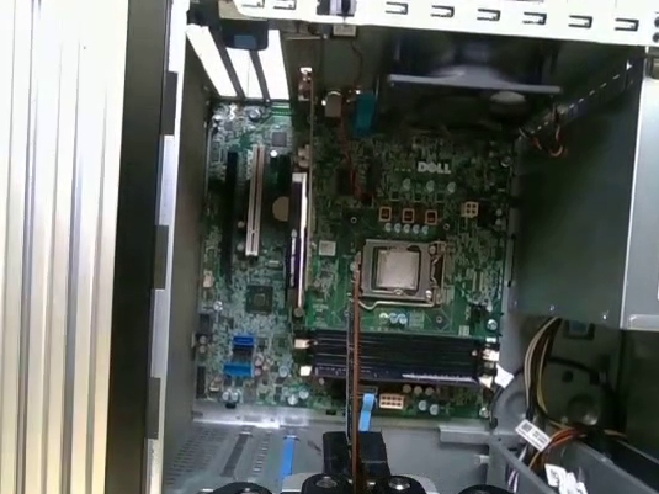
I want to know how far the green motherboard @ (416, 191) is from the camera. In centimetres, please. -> 39.2 cm
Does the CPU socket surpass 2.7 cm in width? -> Yes
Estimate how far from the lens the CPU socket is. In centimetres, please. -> 39.0 cm
